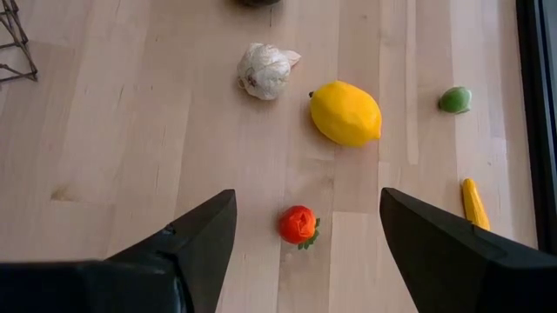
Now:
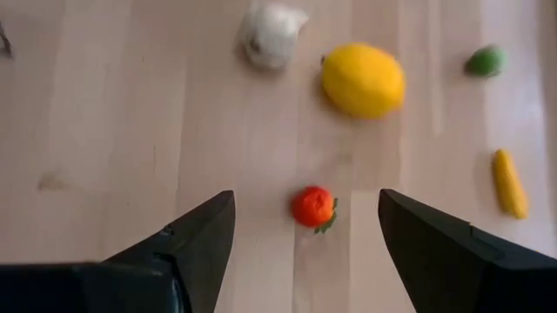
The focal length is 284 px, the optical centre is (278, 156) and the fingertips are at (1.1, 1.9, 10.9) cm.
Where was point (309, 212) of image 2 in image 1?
[293, 230]
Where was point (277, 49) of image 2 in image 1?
[271, 83]
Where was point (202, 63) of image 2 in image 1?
[204, 92]
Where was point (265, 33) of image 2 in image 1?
[261, 69]
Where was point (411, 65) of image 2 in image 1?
[389, 101]
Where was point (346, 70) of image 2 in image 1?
[331, 105]
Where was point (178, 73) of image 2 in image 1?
[182, 101]
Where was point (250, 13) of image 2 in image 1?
[249, 52]
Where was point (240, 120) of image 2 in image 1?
[235, 144]
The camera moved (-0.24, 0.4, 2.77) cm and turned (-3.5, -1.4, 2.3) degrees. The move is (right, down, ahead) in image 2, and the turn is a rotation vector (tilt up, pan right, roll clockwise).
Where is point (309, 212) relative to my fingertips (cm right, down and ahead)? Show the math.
Match in image 1: (293, 230)
Lens distortion: small
Without the rotation = (293, 230) rotated by (3.5, 1.4, -2.3) degrees = (302, 211)
Disparity in x = 302 - 309 = -7 px, too small to triangulate
Depth ~ 20.3 cm
Right of the camera = (x - centre x) * depth / focal length = (309 - 278) * 20.3 / 284 = 2.2 cm
Down from the camera = (y - centre y) * depth / focal length = (212 - 156) * 20.3 / 284 = 4.0 cm
Offset = (right, down, depth) - fingertips = (2.2, 4.0, 20.3) - (1.1, 1.9, 10.9) = (1.1, 2.1, 9.4) cm
Would closing now pinch that exact spot? no
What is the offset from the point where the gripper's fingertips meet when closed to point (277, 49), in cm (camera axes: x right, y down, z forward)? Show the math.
Match in image 1: (271, 83)
Lens distortion: small, but the point shifts too little to triangulate reliably
Depth ~ 20.8 cm
Right of the camera ~ -0.1 cm
Down from the camera ~ -8.0 cm
Offset = (right, down, depth) - fingertips = (-0.1, -8.0, 20.8) - (1.1, 1.9, 10.9) = (-1.2, -9.9, 9.9) cm
Would closing now pinch that exact spot? no
